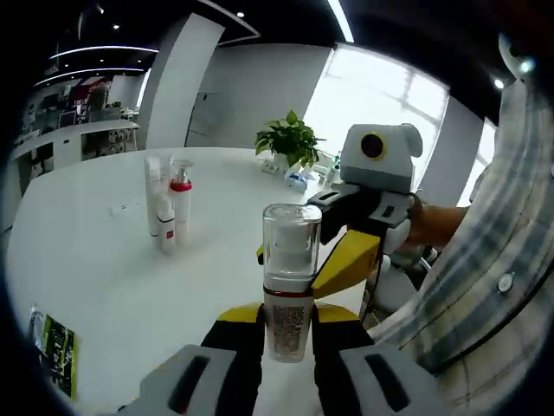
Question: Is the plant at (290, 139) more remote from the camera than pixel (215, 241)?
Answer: yes

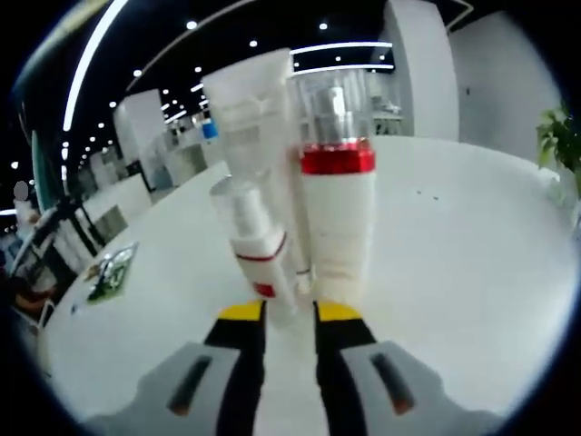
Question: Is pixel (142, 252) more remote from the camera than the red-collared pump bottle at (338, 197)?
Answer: yes

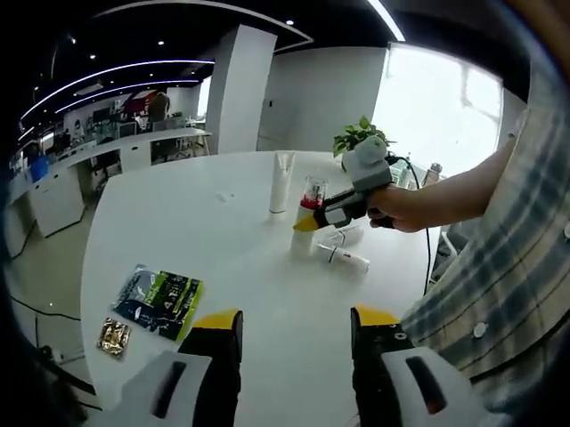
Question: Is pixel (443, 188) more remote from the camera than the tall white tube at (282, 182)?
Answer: no

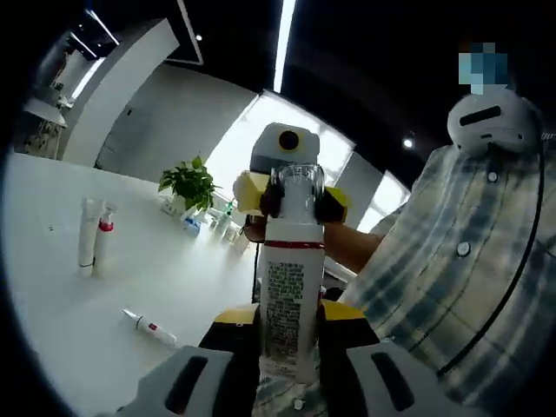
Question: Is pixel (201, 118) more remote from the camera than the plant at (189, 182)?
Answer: yes

